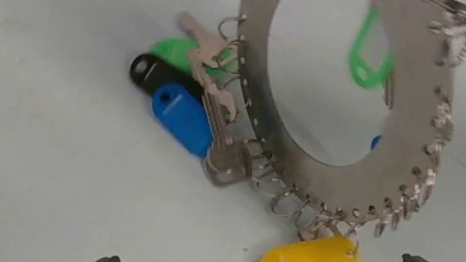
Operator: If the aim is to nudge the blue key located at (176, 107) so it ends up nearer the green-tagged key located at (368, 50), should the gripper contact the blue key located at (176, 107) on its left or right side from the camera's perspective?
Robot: Left
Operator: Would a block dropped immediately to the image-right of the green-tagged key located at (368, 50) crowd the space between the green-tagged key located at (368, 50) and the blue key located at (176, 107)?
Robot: No
